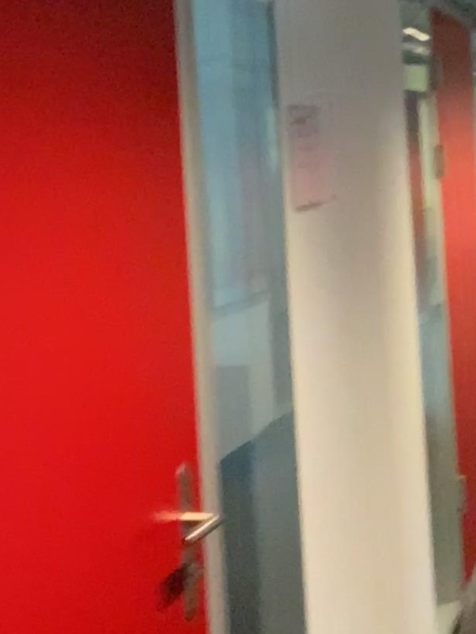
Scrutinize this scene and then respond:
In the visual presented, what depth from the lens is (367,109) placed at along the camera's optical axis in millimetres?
3176

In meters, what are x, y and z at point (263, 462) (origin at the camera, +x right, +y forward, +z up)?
(0.05, 2.43, -0.28)

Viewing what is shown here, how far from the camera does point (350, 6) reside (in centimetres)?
304

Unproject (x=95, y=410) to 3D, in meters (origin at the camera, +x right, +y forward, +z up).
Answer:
(-0.19, 1.67, -0.12)

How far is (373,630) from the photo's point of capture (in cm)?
313

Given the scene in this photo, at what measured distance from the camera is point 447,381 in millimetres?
4423

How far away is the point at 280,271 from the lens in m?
2.47

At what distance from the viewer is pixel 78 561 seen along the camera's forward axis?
163 cm

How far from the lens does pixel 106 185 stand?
1.70 metres

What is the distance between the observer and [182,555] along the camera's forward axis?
6.33 feet

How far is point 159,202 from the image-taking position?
1.85 meters
